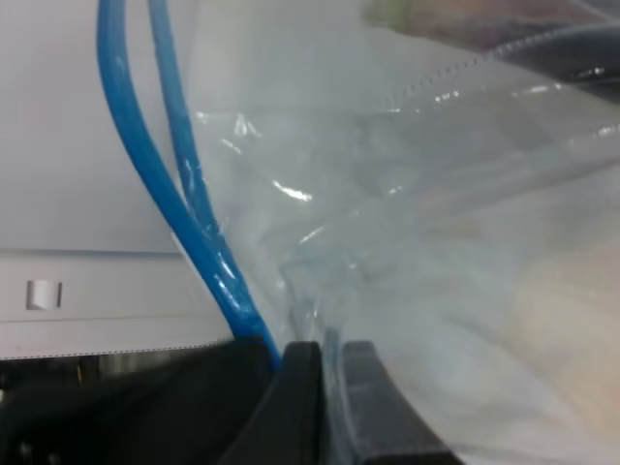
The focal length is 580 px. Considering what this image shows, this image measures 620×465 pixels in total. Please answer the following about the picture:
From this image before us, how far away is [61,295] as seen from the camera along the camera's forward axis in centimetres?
143.4

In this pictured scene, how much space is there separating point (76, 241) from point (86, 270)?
0.394 m

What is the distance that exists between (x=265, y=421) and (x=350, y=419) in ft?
0.043

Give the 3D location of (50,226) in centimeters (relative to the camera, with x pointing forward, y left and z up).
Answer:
(97.2, 42.4, 1.7)

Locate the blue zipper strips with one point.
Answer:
[163,184]

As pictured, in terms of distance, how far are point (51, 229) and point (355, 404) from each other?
0.989 metres

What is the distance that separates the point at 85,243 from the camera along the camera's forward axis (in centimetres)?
103.5

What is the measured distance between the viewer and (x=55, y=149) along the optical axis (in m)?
0.836

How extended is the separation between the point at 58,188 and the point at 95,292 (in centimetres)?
60.4

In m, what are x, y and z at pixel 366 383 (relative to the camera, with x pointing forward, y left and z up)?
(0.097, -0.010, -0.024)

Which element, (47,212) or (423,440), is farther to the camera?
(47,212)

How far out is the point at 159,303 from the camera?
5.122 ft

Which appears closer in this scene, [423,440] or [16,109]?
[423,440]

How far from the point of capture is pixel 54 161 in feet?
2.800

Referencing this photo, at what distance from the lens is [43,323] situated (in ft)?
4.809

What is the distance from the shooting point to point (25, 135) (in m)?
0.802

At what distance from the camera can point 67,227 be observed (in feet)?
3.230
